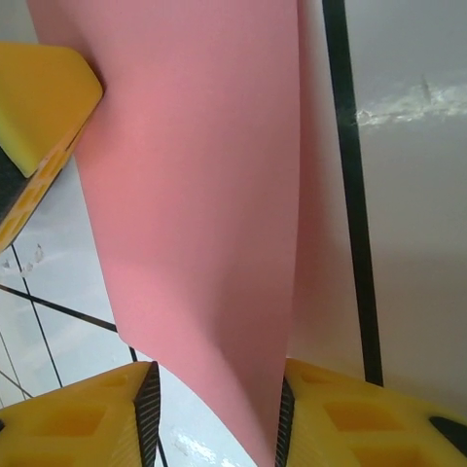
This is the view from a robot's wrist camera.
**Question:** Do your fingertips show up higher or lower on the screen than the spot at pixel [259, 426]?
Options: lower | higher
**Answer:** higher

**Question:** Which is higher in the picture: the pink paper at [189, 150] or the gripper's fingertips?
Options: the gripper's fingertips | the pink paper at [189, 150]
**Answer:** the pink paper at [189, 150]

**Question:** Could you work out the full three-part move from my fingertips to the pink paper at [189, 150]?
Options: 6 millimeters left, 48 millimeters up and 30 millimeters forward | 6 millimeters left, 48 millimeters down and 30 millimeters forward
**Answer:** 6 millimeters left, 48 millimeters up and 30 millimeters forward

